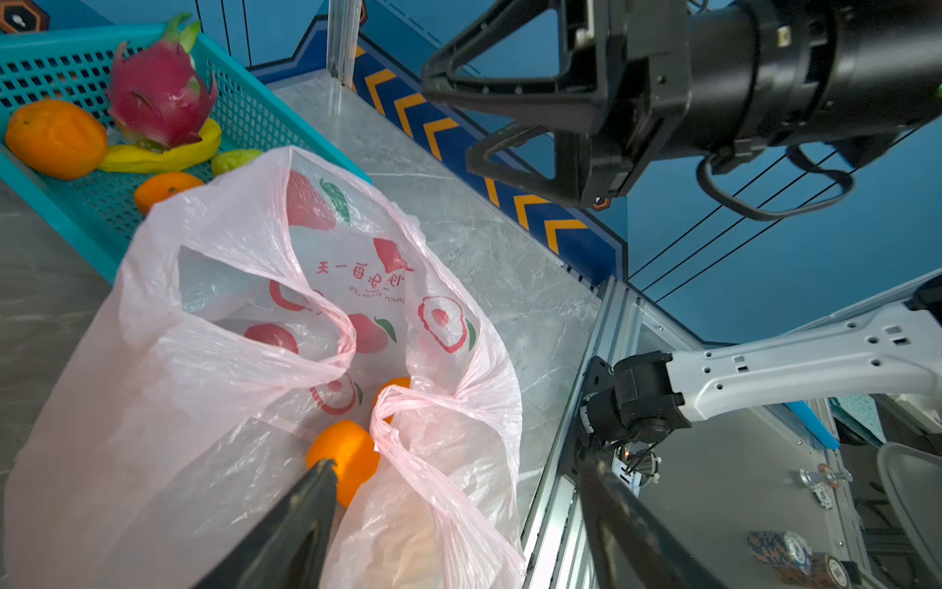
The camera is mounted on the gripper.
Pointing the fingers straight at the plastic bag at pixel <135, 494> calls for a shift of 13.1 centimetres left and 4.2 centimetres down.
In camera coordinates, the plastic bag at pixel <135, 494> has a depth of 13.4 centimetres.
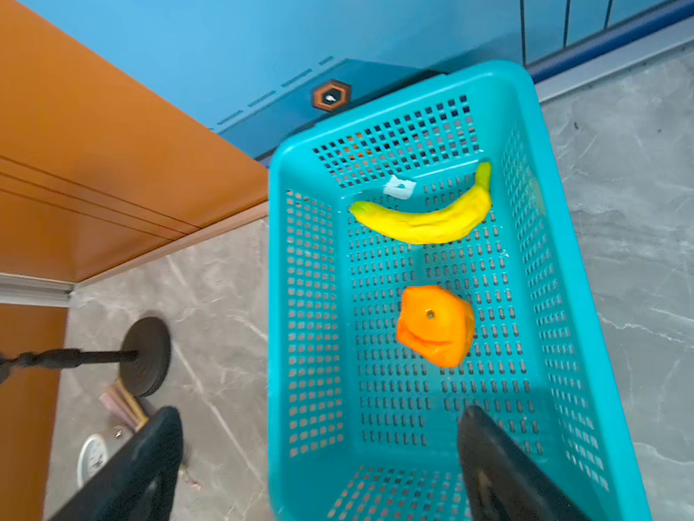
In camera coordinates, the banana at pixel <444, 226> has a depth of 35.7 centimetres.
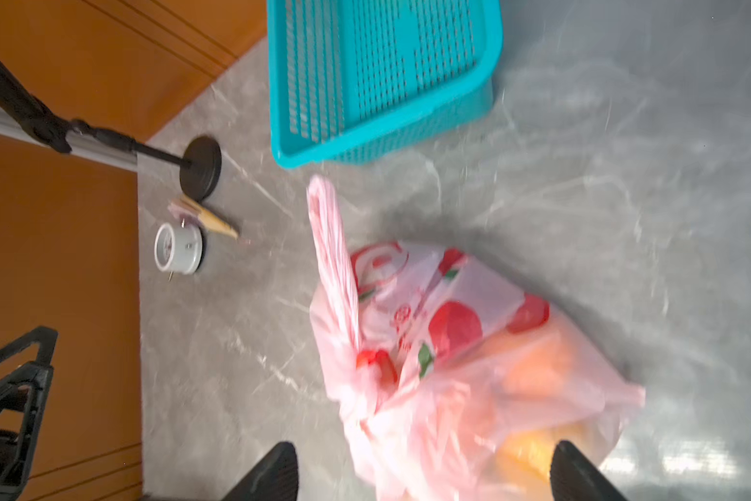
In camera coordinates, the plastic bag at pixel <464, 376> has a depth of 22.9 centimetres.
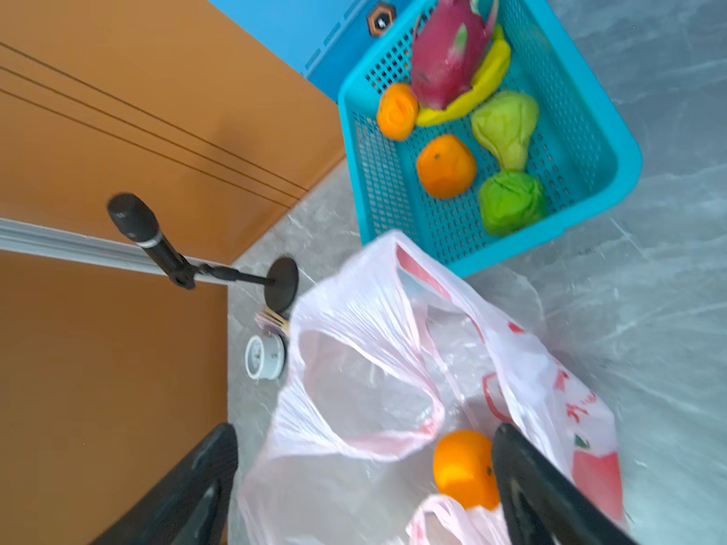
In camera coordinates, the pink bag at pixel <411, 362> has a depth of 24.4 centimetres.
